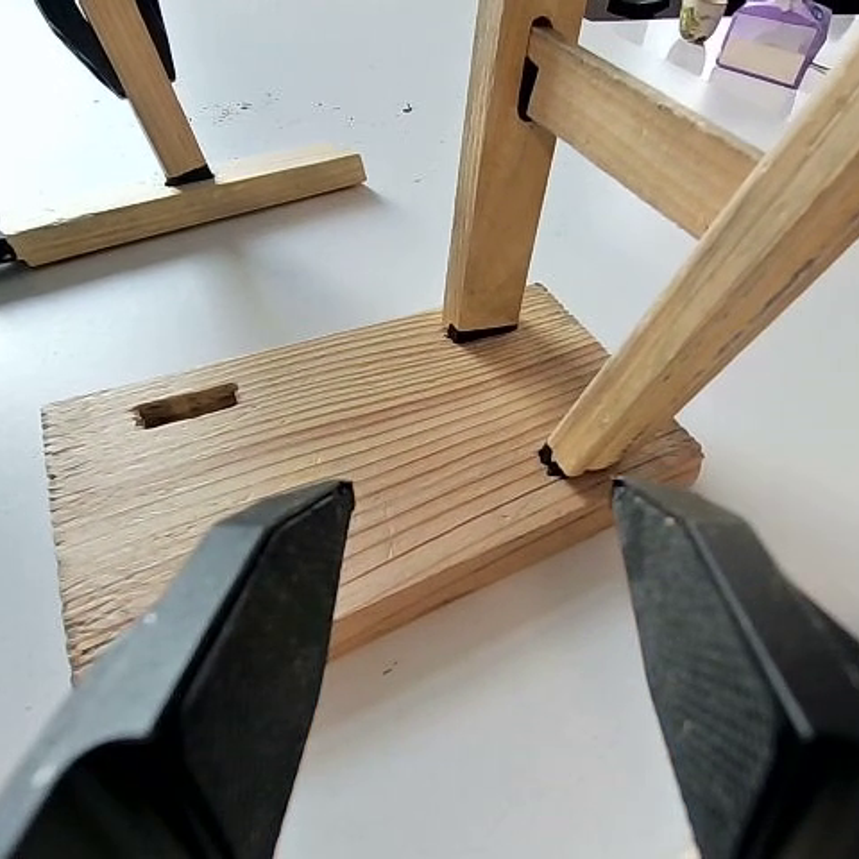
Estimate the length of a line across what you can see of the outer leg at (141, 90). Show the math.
Actual size: about 2.2 cm
Edges: (127, 97), (168, 78)
Size in the image = sqrt((168 - 127)^2 + (97 - 78)^2) = 45 px
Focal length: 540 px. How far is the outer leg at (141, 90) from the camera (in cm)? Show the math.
Depth = focal length * actual size / size in the image = 540 * 2.2 / 45 = 26.4 cm
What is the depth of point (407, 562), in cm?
16.4
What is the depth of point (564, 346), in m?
0.25
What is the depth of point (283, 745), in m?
0.07
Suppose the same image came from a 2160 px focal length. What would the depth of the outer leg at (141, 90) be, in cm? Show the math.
Depth = focal length * actual size / size in the image = 2160 * 2.2 / 45 = 105.6 cm
